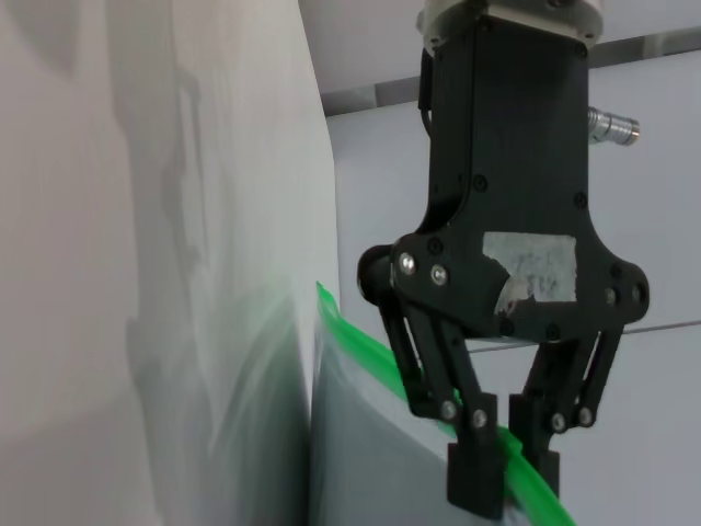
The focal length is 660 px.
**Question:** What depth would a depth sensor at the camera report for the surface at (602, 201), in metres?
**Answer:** 0.766 meters

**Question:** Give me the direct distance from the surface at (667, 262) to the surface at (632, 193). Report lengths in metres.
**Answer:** 0.091 meters

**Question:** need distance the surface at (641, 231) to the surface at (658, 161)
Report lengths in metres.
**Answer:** 0.095 meters

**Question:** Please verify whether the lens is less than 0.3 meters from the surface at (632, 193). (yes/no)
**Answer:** No

